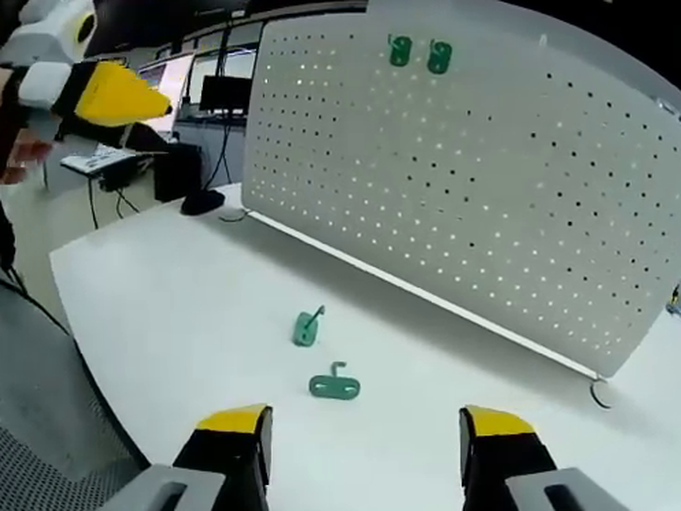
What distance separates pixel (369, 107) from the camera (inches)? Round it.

In this image, the depth of pixel (369, 107) is roughly 14 inches.

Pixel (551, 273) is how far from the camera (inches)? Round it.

The z-distance from the camera to pixel (551, 273) is 11 inches.

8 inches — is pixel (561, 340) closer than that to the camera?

No.

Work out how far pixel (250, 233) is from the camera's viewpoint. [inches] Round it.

The distance from the camera to pixel (250, 233) is 19 inches.

